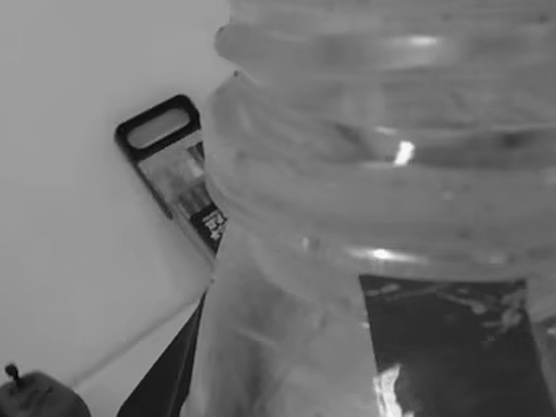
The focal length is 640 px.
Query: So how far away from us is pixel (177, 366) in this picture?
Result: 76 millimetres
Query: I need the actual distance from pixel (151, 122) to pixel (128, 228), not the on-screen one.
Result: 101 millimetres
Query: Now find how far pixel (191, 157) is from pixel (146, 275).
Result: 121 millimetres
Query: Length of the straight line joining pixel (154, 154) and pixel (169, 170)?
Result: 20 millimetres
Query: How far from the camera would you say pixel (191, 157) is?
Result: 603 millimetres
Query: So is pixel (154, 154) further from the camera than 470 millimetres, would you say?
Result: yes
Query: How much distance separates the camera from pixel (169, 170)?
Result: 595 millimetres
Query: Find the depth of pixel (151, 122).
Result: 603 millimetres
